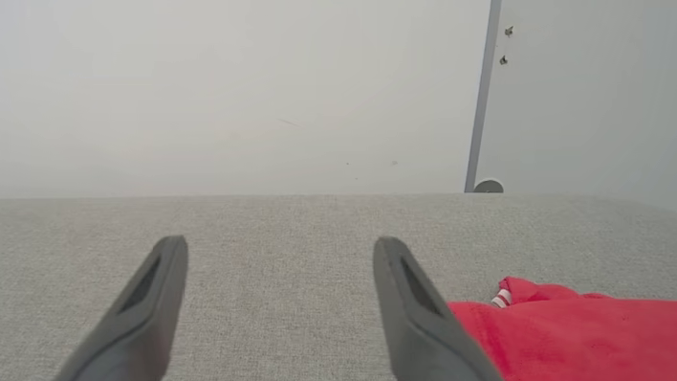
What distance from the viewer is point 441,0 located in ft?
1.93

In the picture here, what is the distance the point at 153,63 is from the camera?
0.61 metres

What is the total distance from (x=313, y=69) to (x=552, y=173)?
15.68 inches

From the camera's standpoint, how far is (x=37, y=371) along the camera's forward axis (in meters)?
0.25

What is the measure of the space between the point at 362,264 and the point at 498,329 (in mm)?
117

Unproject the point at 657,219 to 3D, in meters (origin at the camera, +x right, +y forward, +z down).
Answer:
(0.285, 0.459, 0.026)

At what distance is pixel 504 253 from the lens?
0.38m

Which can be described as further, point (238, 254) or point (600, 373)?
point (238, 254)

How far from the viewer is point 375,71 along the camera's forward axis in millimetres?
620

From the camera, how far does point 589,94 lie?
0.70 metres

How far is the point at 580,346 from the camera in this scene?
0.25 meters

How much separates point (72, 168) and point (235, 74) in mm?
295

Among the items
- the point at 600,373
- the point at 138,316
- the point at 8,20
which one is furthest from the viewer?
the point at 8,20

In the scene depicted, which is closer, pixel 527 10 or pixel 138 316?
pixel 138 316

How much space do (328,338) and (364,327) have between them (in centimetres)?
2.5

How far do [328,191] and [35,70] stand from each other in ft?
1.45

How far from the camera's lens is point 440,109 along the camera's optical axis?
0.65 meters

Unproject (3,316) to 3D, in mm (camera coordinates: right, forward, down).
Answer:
(-228, 290, 85)

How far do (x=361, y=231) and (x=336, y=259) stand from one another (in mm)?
51

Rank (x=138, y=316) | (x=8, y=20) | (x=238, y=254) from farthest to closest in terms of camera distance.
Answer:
(x=8, y=20) → (x=238, y=254) → (x=138, y=316)

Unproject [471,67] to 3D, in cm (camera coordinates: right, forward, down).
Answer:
(16.4, 62.2, -15.5)

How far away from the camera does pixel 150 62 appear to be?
0.60m

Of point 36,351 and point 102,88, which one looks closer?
point 36,351
